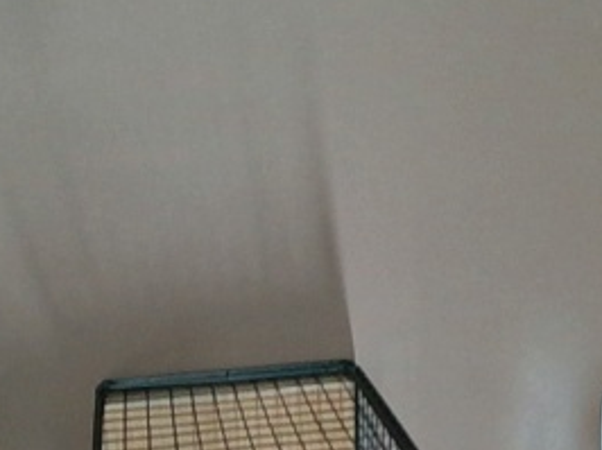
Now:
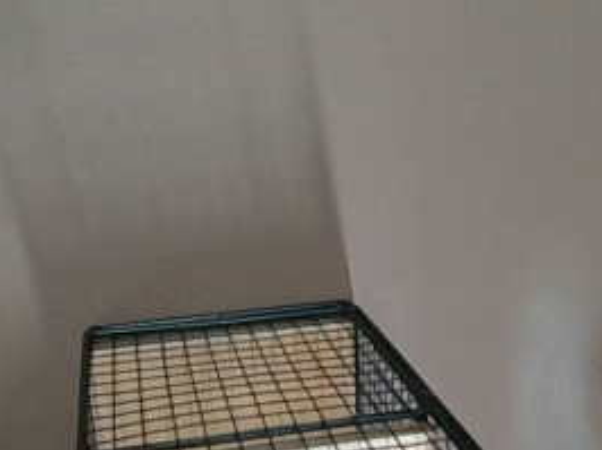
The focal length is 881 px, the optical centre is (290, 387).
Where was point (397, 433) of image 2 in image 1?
out of view
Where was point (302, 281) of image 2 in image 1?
[305, 341]
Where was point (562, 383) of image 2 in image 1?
[554, 440]
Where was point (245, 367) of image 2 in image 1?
[249, 427]
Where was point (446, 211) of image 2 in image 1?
[446, 277]
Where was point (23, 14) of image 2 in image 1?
[48, 90]
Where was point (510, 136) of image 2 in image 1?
[508, 208]
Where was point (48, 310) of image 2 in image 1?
[63, 365]
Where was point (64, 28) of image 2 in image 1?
[86, 103]
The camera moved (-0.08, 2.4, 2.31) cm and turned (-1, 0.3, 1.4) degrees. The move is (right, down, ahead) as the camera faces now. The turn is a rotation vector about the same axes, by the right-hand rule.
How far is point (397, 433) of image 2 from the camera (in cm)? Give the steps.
In image 1: out of view, so can't triangulate
Depth ≈ 37.8 cm
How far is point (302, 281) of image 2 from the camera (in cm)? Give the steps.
In image 1: (305, 341)
Lens distortion: small
With the camera's turn undone = (305, 341) rotated by (1, -0.3, -1.4) degrees = (299, 325)
Parallax in y = 325 − 281 = 44 px
Pixels from centre = 325 − 387 = -62 px
Depth = (focal length × move down − pixels from centre × move ahead) / parallax = (881 × 2.4 − (-62) × 2.31) / 44 = (2114.4 − (-143.22)) / 44 = 2257.62 / 44 = 51.3 cm
